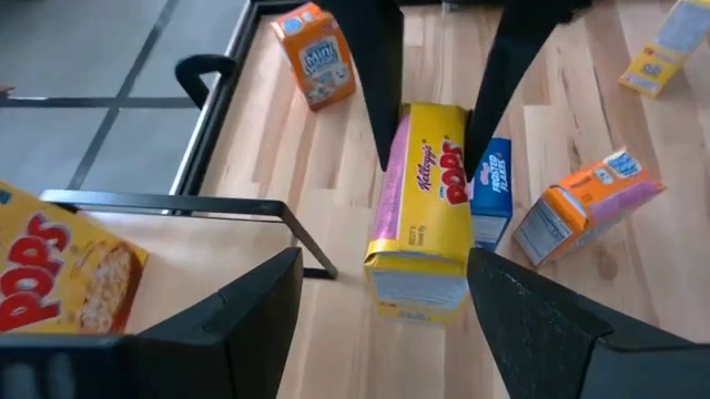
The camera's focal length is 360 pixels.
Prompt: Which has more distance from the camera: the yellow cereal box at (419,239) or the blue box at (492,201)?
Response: blue box

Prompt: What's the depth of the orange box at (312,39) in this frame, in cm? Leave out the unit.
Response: 41

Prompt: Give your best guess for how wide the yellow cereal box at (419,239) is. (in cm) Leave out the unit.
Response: 3

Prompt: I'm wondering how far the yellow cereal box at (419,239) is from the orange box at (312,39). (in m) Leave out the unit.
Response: 0.36

